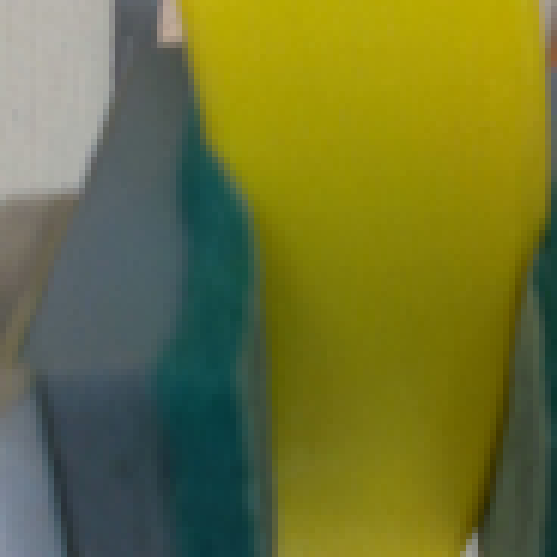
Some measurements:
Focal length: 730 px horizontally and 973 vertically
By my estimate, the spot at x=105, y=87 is 26.5cm from the camera.
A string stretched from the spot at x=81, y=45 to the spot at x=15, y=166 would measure 4.3cm.
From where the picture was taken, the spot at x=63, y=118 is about 26.9cm away.
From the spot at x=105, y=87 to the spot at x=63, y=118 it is 1.8cm.
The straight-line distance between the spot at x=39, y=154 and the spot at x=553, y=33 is 18.9cm.
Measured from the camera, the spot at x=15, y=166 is 27.4cm away.
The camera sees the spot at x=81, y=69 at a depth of 26.3cm.
